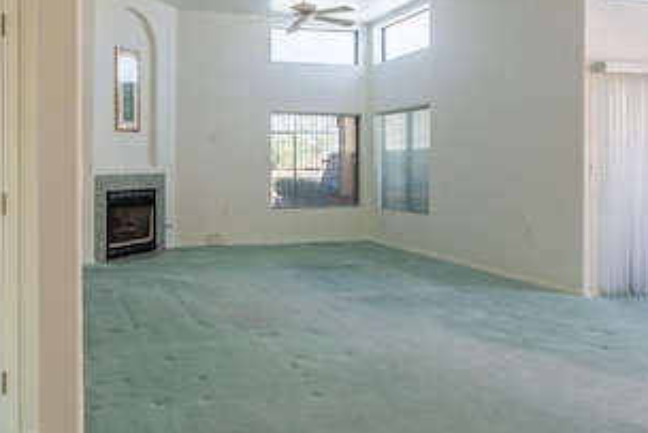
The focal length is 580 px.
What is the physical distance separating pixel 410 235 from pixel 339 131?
2.08 m

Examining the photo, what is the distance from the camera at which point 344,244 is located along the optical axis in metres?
9.16

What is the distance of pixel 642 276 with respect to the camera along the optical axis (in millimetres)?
6220

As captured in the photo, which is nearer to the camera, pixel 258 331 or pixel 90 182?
pixel 258 331

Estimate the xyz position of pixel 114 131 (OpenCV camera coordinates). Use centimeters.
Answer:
(-272, -111, 705)

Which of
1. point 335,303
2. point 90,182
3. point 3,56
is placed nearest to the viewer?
point 3,56

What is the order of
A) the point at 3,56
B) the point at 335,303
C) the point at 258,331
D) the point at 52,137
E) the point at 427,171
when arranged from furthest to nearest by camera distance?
the point at 427,171 > the point at 335,303 > the point at 258,331 > the point at 3,56 > the point at 52,137

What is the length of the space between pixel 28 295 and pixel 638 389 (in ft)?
11.1

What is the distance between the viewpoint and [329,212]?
9410 mm

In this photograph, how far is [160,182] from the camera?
7.75 m

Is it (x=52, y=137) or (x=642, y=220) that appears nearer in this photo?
(x=52, y=137)

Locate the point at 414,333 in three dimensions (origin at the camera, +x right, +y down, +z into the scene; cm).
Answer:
(62, 84, 461)

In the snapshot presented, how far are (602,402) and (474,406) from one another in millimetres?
713

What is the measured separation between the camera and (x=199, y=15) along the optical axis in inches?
320

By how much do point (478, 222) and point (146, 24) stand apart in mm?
4973

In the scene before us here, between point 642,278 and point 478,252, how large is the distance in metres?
1.63

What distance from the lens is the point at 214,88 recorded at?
8.34 metres

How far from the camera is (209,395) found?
3.22m

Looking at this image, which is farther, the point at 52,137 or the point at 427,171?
the point at 427,171

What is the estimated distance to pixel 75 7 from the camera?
1.50 meters

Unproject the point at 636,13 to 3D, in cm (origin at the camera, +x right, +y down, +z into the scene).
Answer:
(291, -198, 603)

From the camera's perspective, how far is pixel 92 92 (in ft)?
21.3

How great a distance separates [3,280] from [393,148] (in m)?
7.27
